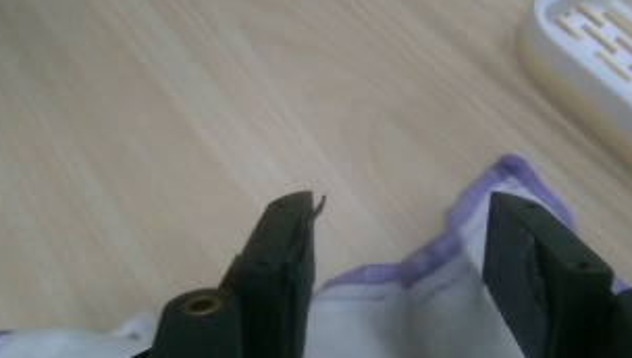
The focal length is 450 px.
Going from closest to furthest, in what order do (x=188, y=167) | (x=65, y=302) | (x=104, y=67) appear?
(x=65, y=302)
(x=188, y=167)
(x=104, y=67)

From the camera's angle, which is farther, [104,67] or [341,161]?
[104,67]

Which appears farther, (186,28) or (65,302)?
(186,28)

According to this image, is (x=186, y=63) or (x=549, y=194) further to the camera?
(x=186, y=63)

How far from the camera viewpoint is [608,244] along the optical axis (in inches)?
7.10

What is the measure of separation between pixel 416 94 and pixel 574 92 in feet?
0.246

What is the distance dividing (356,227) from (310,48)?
0.100m

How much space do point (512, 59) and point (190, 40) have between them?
166 mm

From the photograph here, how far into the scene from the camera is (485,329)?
15.2 cm

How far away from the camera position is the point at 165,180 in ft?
0.655

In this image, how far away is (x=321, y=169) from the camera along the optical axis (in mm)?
201

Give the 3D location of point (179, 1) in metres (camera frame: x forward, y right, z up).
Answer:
(0.251, -0.071, 0.094)

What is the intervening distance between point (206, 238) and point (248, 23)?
0.119 m

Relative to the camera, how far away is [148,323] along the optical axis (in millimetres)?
170

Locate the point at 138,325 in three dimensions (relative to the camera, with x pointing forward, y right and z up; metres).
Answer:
(0.170, -0.065, -0.054)

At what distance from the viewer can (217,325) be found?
64 millimetres

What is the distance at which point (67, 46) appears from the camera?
0.774 feet

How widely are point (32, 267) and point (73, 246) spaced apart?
0.63 inches

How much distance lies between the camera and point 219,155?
20.5cm

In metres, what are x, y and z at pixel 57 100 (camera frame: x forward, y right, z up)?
(0.221, -0.118, 0.036)

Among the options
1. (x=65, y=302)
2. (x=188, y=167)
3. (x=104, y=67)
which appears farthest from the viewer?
(x=104, y=67)

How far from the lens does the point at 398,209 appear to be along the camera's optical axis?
0.191m

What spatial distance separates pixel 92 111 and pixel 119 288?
0.087 m
